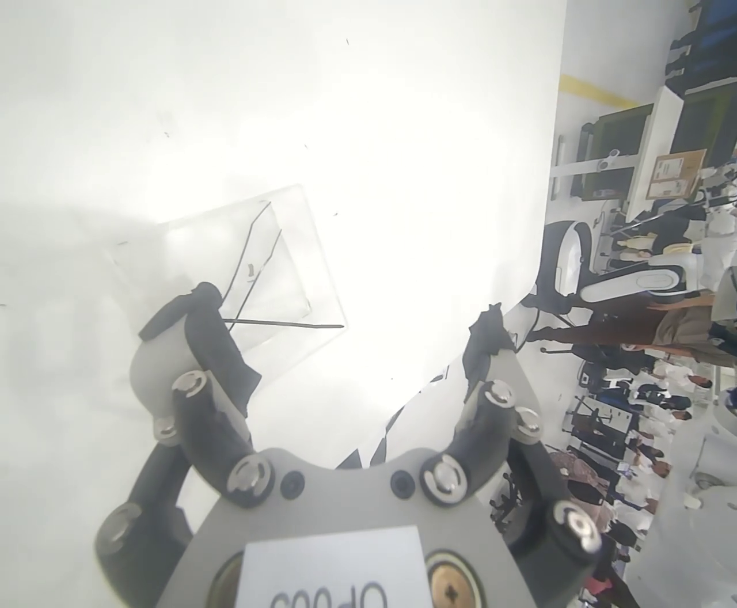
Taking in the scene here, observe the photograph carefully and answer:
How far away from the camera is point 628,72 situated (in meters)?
2.69

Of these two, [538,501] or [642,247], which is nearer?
[538,501]

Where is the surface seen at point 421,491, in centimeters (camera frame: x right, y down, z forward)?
(1.5, 4.1, 5.6)

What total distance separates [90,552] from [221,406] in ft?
0.55

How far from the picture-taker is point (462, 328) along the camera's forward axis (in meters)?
0.36

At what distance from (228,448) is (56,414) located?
0.12 m

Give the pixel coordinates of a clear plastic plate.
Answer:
(299,229)

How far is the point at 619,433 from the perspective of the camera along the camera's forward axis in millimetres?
3838

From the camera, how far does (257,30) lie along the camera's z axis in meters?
0.14

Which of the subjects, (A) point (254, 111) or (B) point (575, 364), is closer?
(A) point (254, 111)

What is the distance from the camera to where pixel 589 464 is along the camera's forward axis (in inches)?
128.51

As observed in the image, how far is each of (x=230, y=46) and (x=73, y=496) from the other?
24.9 centimetres

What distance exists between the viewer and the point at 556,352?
10.134 feet

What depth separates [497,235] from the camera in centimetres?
36.3

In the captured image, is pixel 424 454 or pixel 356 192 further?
pixel 356 192

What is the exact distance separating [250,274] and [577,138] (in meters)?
3.26

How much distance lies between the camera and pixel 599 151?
7.422 ft

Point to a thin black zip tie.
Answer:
(281, 323)

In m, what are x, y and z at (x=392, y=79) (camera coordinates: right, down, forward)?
(0.031, -0.177, 0.204)
